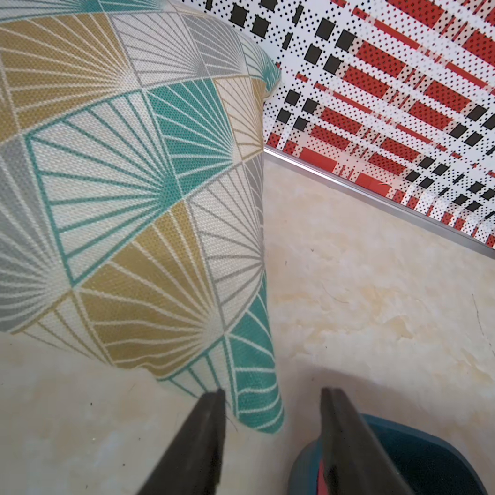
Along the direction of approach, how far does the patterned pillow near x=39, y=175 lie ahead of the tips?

Roughly 8.5 centimeters.

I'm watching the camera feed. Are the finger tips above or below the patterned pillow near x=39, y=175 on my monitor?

The finger tips appear below the patterned pillow near x=39, y=175 in the photo.

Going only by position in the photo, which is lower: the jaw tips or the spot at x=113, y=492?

In the photo, the spot at x=113, y=492 appears lower than the jaw tips.

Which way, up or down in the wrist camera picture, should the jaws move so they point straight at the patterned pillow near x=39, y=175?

Move the hand up.

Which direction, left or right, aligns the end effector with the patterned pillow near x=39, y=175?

Left.

